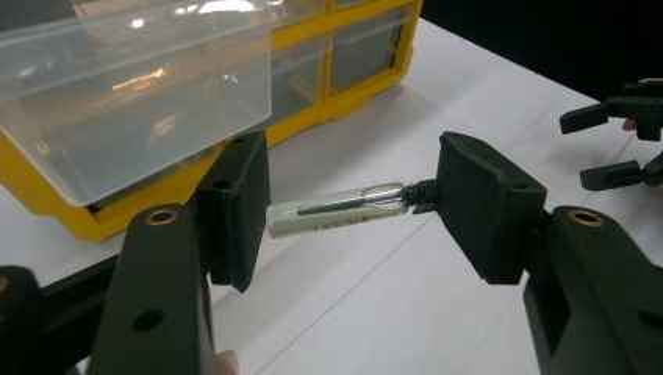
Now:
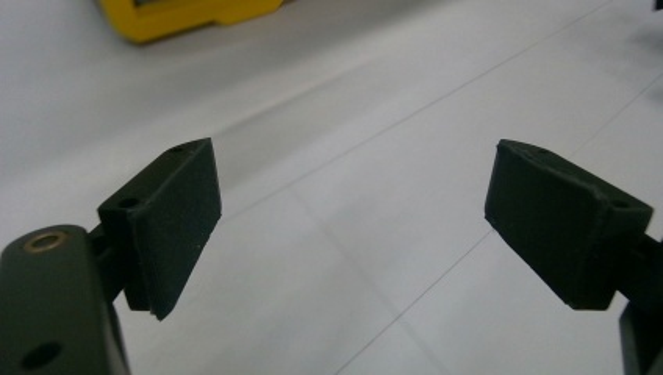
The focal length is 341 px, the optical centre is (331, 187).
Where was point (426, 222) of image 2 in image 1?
out of view
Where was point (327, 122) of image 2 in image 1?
[274, 309]
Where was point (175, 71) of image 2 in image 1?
hidden
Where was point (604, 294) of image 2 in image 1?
on the gripper
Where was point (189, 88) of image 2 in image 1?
hidden
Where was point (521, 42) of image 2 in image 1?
hidden
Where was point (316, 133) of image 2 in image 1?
[263, 324]
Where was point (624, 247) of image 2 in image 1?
on the gripper
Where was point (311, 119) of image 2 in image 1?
[259, 307]
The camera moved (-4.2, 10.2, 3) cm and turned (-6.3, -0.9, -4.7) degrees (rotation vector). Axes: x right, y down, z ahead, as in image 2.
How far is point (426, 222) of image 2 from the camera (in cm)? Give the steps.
Match in image 1: out of view, so can't triangulate
Depth ≈ 19.5 cm
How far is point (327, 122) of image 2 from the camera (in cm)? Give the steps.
Match in image 1: (274, 309)
Lens distortion: small
Without the rotation = (274, 309) rotated by (6.3, 0.9, 4.7) degrees = (273, 263)
Disparity in y = 263 − 122 = 141 px
Pixels from centre = 263 − 187 = 76 px
Depth = (focal length × move down − pixels from centre × move ahead) / disparity = (341 × 10.2 − 76 × 3) / 141 = (3478.2 − 228) / 141 = 3250.2 / 141 = 23.1 cm
